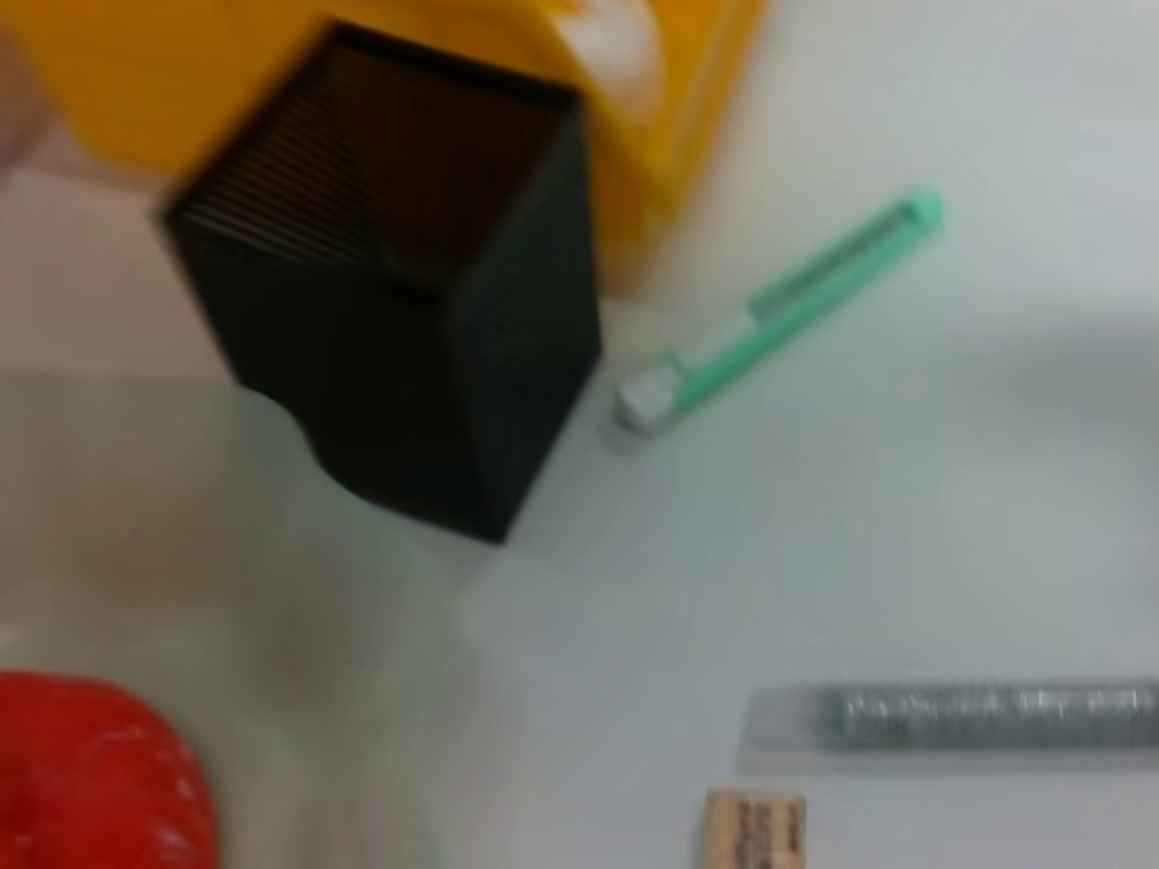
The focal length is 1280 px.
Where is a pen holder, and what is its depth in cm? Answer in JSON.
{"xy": [385, 240], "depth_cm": 37.5}
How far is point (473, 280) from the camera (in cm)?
28.4
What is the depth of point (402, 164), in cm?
35.0
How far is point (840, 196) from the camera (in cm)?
44.0
